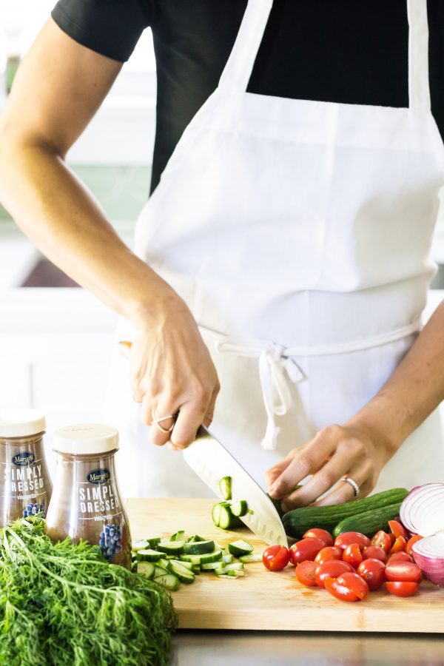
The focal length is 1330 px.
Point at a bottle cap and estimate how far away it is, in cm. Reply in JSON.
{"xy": [86, 439], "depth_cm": 134.9}
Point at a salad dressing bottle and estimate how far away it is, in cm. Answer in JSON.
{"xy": [89, 492], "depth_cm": 135.4}
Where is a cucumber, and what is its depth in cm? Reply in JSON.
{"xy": [337, 513], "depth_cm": 155.1}
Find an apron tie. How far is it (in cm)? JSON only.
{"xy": [269, 379], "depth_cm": 170.9}
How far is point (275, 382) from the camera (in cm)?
170.7
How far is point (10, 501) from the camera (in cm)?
141.6
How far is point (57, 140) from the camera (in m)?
1.666
